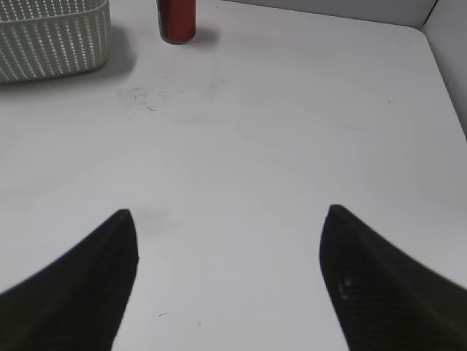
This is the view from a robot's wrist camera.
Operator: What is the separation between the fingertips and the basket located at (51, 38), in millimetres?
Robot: 401 millimetres.
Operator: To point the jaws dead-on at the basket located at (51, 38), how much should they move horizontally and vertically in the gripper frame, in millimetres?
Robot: Left by 201 millimetres and up by 31 millimetres.
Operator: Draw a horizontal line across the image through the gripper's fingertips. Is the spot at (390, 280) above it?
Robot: No.
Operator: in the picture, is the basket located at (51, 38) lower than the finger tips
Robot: No.
